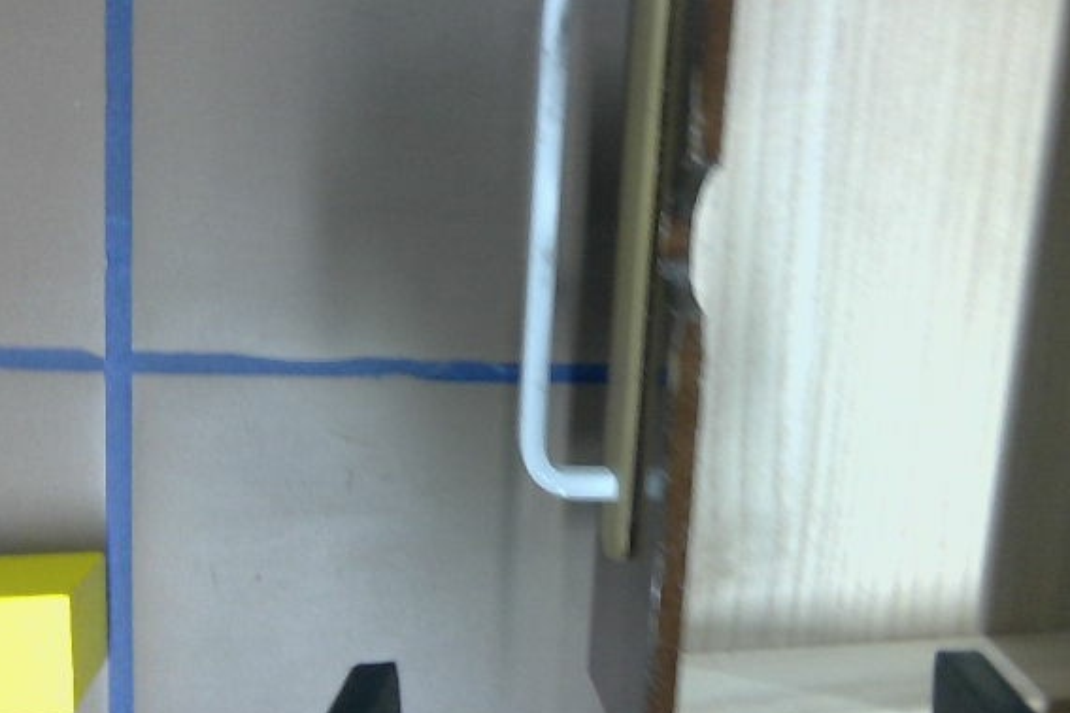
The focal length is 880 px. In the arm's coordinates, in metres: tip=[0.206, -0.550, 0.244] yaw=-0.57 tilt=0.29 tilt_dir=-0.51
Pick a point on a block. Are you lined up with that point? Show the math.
Block: pixel (44, 600)
Going straight down, the gripper lands at: (465, 437)
Offset right in the image ≈ -0.166 m
Offset up in the image ≈ -0.043 m
Image right, in the arm's axes = (cos(yaw), sin(yaw)) = (cos(-0.57), sin(-0.57)) = (0.842, -0.540)
Image up, in the arm's axes = (-sin(yaw), cos(yaw)) = (0.540, 0.842)
Move = offset right × image right + offset up × image up = -0.166 × (0.842, -0.540) + (-0.043) × (0.540, 0.842) = (-0.163, 0.053) m
New position = tip + move = (0.206, -0.550) + (-0.163, 0.053) = (0.043, -0.497) m
Length of the move = √((-0.163)² + 0.053²) = 0.171 m
Lined up (within 0.02 m)? 0.171 ≥ 0.02, so no
